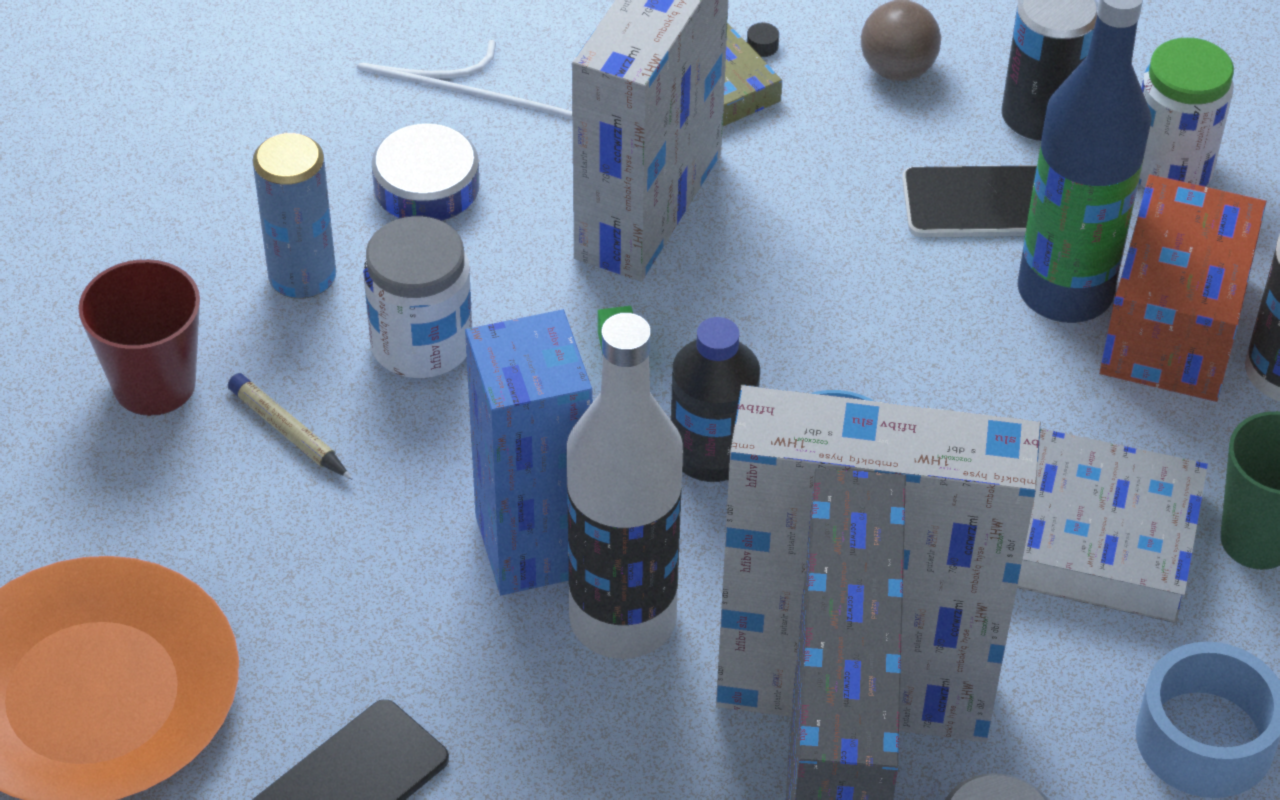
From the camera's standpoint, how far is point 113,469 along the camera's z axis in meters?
2.020

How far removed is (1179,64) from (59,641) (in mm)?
957

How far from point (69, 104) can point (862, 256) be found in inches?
26.24

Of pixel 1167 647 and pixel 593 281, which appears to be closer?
pixel 1167 647

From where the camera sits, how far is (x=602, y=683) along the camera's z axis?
190.3 centimetres

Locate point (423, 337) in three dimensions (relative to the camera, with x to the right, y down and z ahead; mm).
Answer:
(-160, -46, 2038)

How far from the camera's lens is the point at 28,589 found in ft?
6.319

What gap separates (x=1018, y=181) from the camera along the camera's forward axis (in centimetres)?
221.1

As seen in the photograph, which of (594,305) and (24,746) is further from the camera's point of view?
(594,305)

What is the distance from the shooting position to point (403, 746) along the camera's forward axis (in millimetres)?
1858

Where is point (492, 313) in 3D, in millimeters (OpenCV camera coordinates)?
(-114, -67, 2124)

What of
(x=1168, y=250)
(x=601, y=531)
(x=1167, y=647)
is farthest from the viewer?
(x=1168, y=250)

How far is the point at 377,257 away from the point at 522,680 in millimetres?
338

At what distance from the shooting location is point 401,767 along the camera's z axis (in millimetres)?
1847

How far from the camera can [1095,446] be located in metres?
2.000

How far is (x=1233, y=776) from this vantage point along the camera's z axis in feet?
6.002

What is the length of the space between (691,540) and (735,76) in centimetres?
46.3
